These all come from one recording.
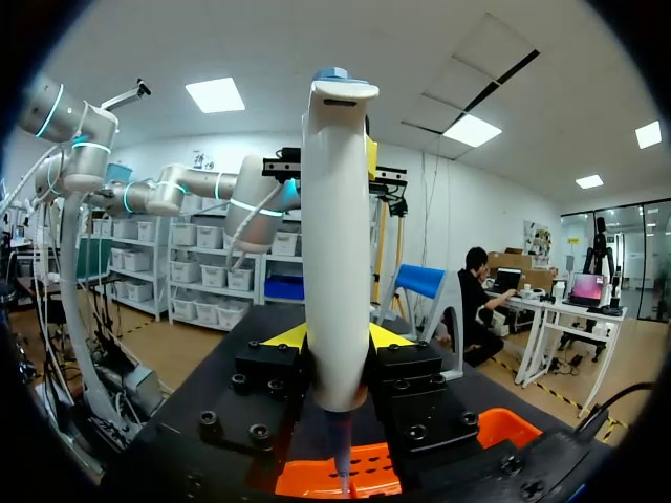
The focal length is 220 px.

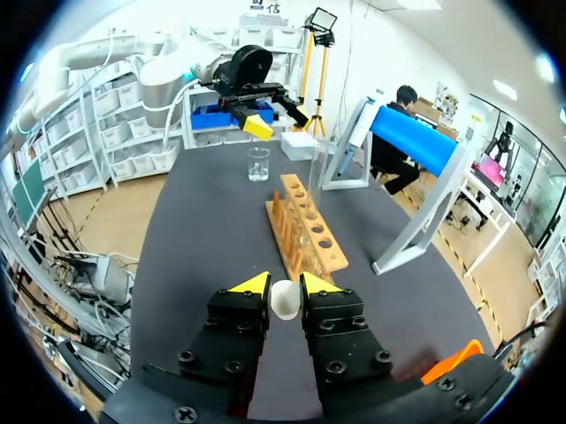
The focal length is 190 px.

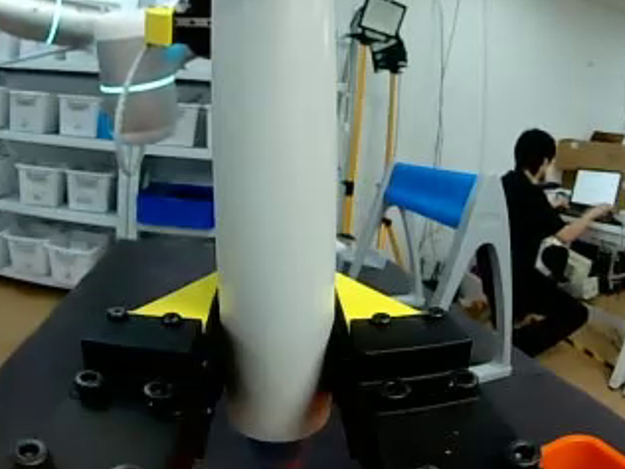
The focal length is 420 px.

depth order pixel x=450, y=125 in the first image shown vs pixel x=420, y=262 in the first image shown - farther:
Pixel x=420, y=262 in the first image shown.
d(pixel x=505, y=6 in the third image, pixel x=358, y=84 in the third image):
186 centimetres.
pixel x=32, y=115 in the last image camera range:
190 centimetres.
